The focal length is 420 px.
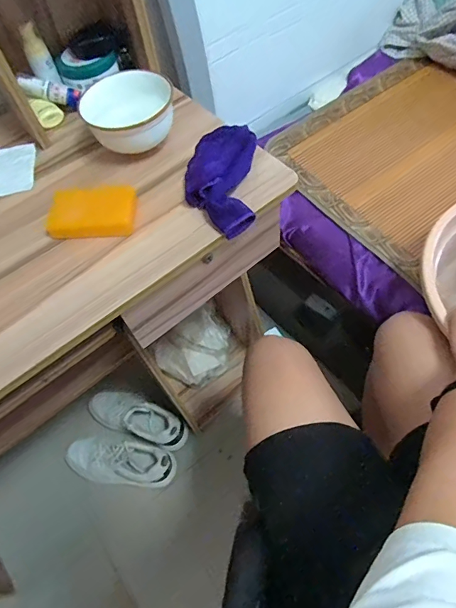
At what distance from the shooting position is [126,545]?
103.1 centimetres

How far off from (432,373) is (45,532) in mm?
975

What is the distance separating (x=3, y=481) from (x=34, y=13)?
1.029m

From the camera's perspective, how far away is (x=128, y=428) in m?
1.072

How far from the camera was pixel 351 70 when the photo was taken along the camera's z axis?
40.72 inches

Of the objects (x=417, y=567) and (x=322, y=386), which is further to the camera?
(x=322, y=386)

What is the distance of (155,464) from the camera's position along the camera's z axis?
104.0 cm

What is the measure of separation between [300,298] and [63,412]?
75.9 centimetres

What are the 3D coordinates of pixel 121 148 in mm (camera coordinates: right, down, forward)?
(-153, -223, 595)

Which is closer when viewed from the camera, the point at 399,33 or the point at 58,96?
the point at 58,96

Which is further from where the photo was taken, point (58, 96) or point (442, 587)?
point (58, 96)

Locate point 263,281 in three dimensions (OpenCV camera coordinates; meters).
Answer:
(0.113, -0.070, 1.308)

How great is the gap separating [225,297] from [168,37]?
61.0cm

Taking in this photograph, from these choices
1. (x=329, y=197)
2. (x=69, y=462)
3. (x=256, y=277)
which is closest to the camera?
(x=329, y=197)

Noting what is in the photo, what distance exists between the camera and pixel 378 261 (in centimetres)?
80.1

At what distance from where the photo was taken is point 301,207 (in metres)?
0.890

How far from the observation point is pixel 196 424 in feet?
3.505

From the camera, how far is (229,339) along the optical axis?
1.146 metres

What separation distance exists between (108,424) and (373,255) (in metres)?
0.800

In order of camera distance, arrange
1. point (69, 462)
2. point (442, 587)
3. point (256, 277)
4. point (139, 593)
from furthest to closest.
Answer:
point (256, 277) > point (69, 462) > point (139, 593) > point (442, 587)

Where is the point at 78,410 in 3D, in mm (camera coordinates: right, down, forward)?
(-412, 295, 1149)

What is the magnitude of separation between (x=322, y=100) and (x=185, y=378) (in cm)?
79.3

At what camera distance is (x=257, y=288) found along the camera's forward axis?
1312 mm
